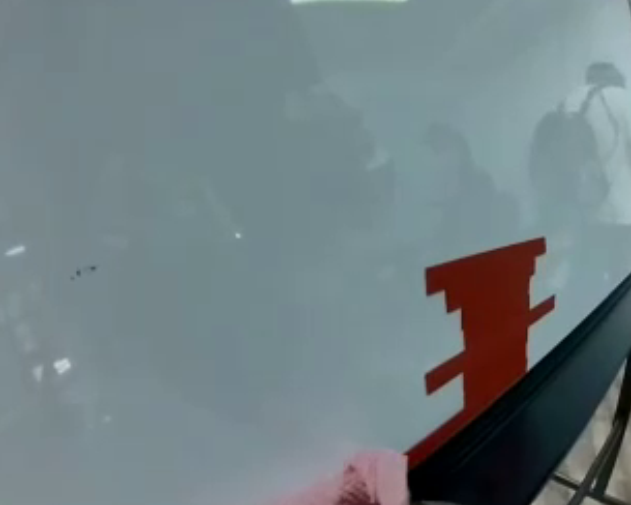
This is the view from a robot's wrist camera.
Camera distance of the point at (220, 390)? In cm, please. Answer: 7.8
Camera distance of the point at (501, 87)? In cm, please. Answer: 12.9
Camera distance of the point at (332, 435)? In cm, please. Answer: 9.4
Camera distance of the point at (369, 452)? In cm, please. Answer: 10.1
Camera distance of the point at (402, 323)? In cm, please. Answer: 10.5
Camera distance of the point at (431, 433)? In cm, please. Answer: 11.5
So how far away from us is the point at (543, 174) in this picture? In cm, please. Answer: 15.0
